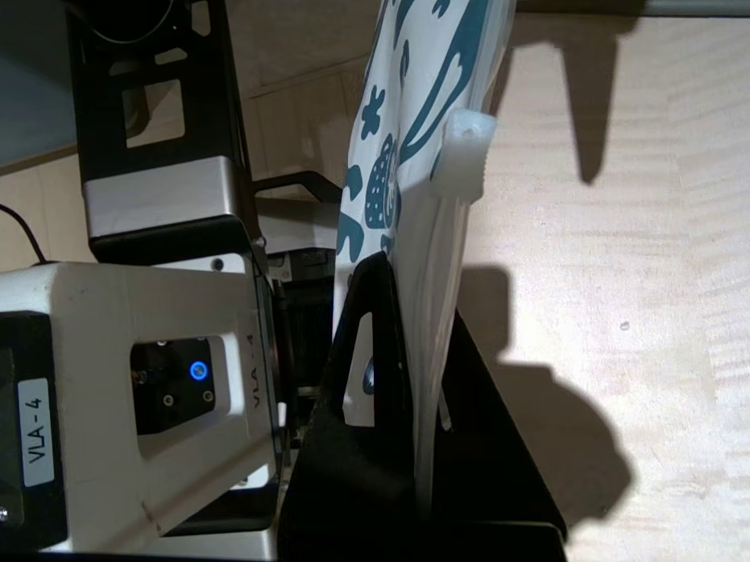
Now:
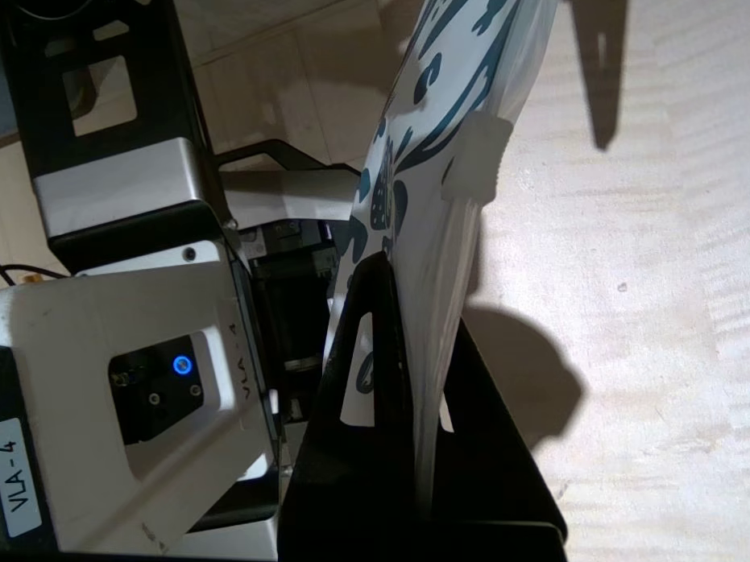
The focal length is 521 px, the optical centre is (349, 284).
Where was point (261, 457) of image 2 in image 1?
[263, 467]
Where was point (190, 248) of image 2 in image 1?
[219, 259]
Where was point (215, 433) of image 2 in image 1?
[224, 430]
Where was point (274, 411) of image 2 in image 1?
[281, 423]
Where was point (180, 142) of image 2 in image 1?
[221, 160]
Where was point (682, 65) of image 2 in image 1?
[693, 121]
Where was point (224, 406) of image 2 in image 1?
[233, 410]
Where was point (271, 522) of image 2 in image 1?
[267, 532]
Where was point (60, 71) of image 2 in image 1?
[120, 89]
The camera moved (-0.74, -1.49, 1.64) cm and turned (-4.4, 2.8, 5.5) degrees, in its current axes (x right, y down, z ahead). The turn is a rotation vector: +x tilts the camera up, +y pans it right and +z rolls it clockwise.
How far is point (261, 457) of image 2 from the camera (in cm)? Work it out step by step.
Same point in image 1: (263, 467)
Lens distortion: small
With the camera's turn undone = (263, 467) rotated by (4.4, -2.8, -5.5) degrees = (255, 433)
Parallax in y = 433 - 457 = -24 px
Pixels from centre = 433 - 284 = 149 px
Depth = (focal length * move down - pixels from centre * move ahead) / parallax = (521 * (-1.49) - 149 * 1.64) / (-24) = (-776.29 - 244.36) / (-24) = -1020.65 / (-24) = 42.5 cm
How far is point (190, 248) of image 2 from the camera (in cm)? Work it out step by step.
Same point in image 1: (219, 259)
Lens distortion: small
With the camera's turn undone = (219, 259) rotated by (4.4, -2.8, -5.5) degrees = (187, 232)
Parallax in y = 232 - 248 = -16 px
Pixels from centre = 232 - 284 = -52 px
Depth = (focal length * move down - pixels from centre * move ahead) / parallax = (521 * (-1.49) - (-52) * 1.64) / (-16) = (-776.29 - (-85.28)) / (-16) = -691.01 / (-16) = 43.2 cm
